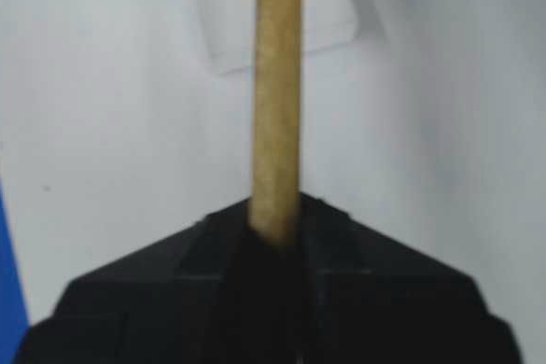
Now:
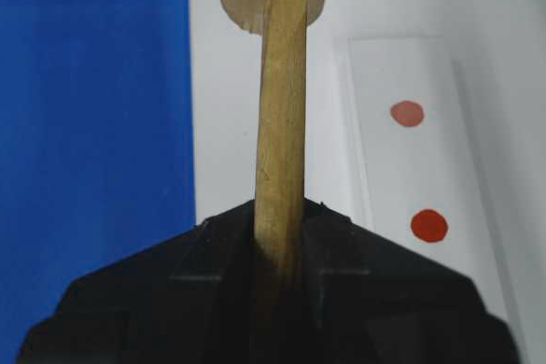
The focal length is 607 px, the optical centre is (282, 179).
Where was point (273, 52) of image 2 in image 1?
moved
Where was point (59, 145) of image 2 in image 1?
out of view
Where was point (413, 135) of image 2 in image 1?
out of view
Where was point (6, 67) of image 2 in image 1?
out of view
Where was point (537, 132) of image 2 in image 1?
out of view
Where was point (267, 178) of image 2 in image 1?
moved
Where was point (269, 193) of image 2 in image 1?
moved
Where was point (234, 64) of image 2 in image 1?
out of view
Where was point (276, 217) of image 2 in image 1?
moved
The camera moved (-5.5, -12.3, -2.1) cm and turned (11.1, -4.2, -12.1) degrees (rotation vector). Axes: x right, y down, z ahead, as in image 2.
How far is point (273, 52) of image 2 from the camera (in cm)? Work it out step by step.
In image 1: it moved, so can't triangulate
Estimated depth ≈ 13.3 cm
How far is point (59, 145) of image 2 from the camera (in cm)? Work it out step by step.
In image 1: out of view, so can't triangulate
Estimated depth ≈ 32.0 cm
